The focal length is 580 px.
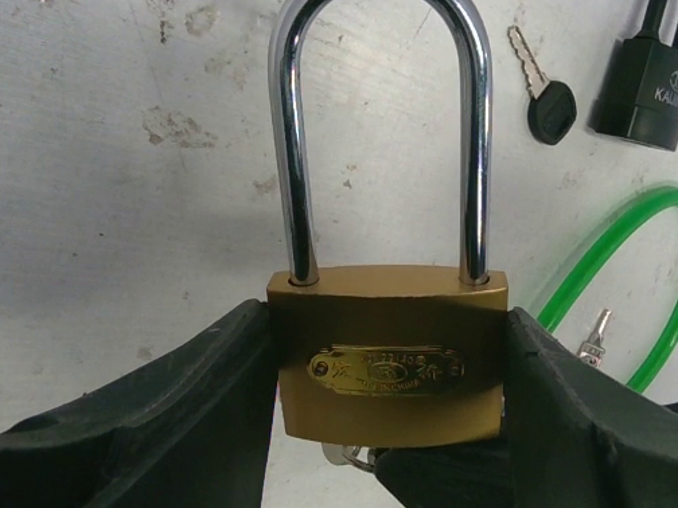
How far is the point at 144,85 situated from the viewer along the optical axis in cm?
16.8

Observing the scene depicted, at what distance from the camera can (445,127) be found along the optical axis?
0.234 meters

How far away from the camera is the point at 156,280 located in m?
0.192

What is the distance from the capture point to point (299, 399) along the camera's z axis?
5.61 inches

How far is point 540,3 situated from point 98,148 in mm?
182

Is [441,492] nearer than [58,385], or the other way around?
[441,492]

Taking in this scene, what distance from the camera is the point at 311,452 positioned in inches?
10.32

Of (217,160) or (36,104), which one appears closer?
(36,104)

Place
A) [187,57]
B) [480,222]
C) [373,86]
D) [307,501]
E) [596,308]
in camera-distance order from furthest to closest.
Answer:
[596,308] > [307,501] > [373,86] > [187,57] > [480,222]

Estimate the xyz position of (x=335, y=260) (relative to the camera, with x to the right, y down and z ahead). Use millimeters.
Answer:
(-1, 2, 229)

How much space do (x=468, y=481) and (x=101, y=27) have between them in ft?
0.491

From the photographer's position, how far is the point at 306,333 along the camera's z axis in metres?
0.137

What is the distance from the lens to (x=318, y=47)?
0.628ft

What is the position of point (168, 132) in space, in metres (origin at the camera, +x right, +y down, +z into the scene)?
(-0.049, -0.036, 0.177)

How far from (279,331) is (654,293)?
364 millimetres

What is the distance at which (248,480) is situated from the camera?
117 mm

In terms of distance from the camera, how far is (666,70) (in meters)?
0.264

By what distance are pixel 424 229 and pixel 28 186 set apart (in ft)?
0.480

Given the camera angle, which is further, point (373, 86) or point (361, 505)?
point (361, 505)

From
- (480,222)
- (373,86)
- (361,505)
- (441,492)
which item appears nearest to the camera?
(480,222)

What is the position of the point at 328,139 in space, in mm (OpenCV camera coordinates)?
(-3, -40, 206)

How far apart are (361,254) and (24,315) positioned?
0.116 m

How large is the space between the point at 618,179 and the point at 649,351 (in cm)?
18.8
